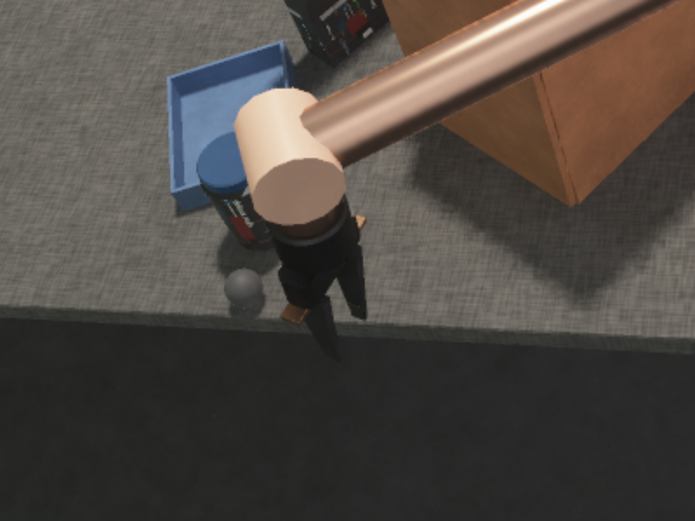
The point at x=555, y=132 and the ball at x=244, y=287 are 0.37 m apart.
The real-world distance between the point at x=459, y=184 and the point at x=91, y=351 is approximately 1.40 m.
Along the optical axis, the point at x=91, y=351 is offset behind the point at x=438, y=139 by 1.17 m.
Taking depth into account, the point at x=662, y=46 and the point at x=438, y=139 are 0.29 m apart.
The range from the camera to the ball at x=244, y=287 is 1.39 m.
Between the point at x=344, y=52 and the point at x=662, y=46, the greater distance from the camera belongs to the point at x=344, y=52.
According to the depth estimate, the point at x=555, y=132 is 1.28 m from the camera.
